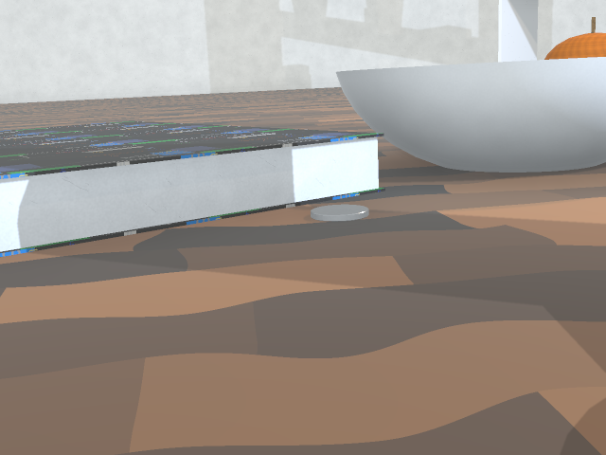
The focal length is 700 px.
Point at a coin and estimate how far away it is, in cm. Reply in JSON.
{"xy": [339, 212], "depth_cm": 21.4}
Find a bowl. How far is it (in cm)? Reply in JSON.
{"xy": [489, 113], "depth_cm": 25.6}
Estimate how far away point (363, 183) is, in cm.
25.9
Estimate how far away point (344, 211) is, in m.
0.21
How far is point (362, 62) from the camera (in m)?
3.28
